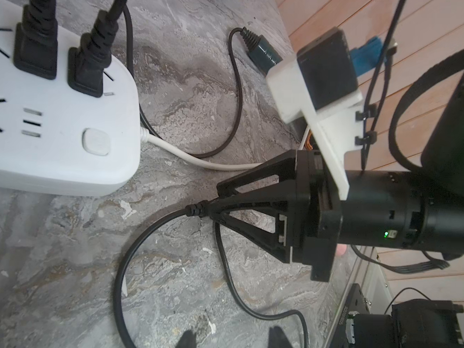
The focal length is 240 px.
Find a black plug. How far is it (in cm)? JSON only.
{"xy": [35, 52], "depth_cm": 12.5}
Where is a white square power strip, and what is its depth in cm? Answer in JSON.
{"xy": [23, 134], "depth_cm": 12.1}
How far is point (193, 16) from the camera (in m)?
0.30
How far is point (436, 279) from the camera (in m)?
0.58
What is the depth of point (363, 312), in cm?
43.5
